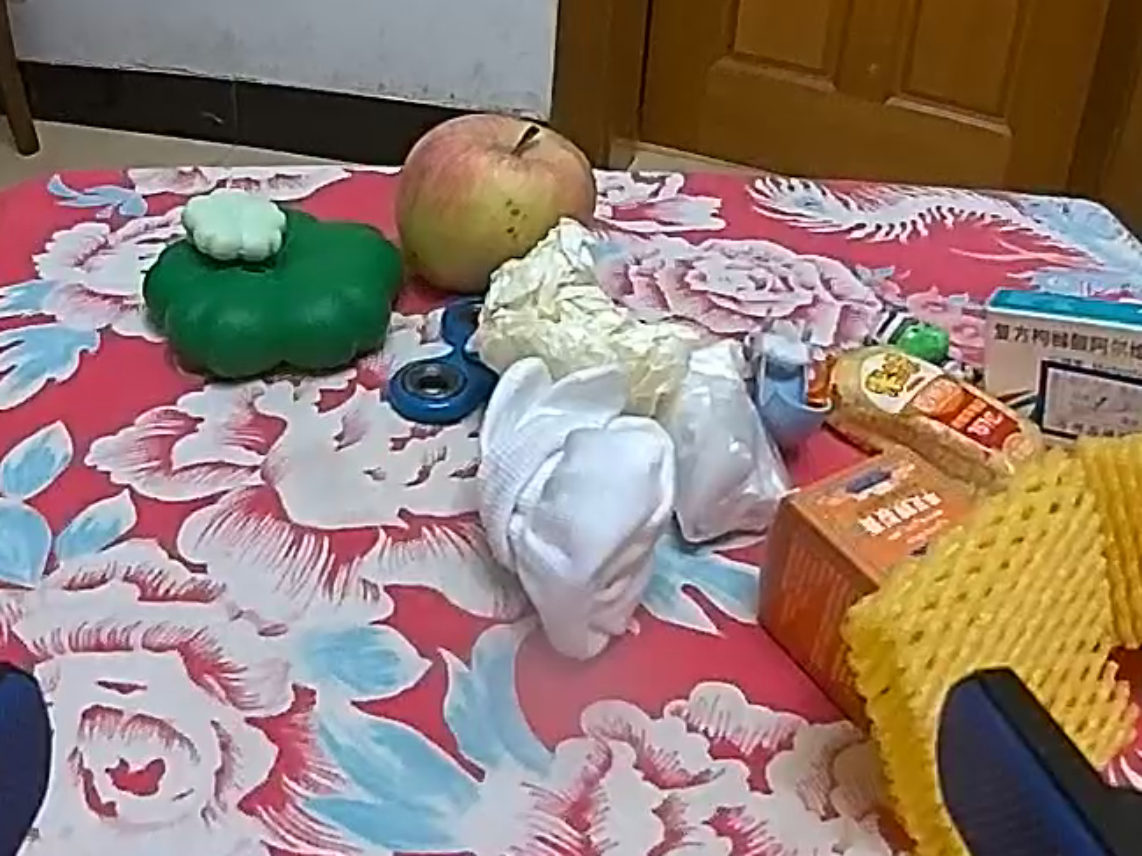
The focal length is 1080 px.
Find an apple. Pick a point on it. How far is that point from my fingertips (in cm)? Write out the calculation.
Where the fingertips would meet: pixel (497, 645), depth ≈ 13.1 cm
Apple: pixel (498, 204), depth ≈ 37.8 cm
Ahead = object depth - fingertip depth = 37.8 - 13.1 = 24.7 cm
Right of the fingertips ≈ 0.0 cm
Down from the fingertips ≈ -9.1 cm
Straight-line distance = sqrt(ahead^2 + right^2 + down^2) = sqrt(24.7^2 + 0.0^2 + (-9.1)^2) = 26.3 cm
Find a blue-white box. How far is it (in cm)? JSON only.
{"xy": [1113, 362], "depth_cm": 30.8}
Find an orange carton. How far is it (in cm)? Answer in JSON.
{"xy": [867, 547], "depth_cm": 24.1}
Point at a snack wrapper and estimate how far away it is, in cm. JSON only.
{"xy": [919, 406], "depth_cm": 32.7}
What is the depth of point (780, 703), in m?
0.256
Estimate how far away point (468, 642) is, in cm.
27.3
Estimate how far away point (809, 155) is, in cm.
184.4
